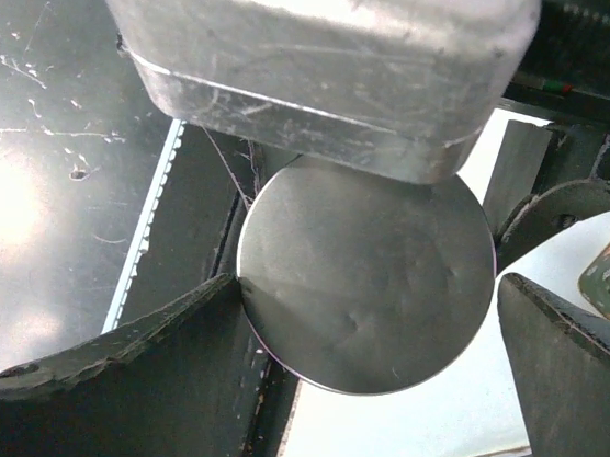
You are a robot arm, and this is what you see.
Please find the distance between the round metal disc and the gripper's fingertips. 7 millimeters
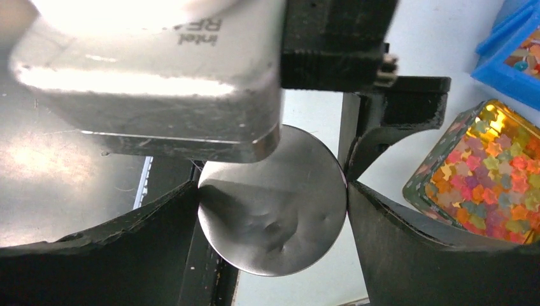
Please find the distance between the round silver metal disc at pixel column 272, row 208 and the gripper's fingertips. 12 millimeters
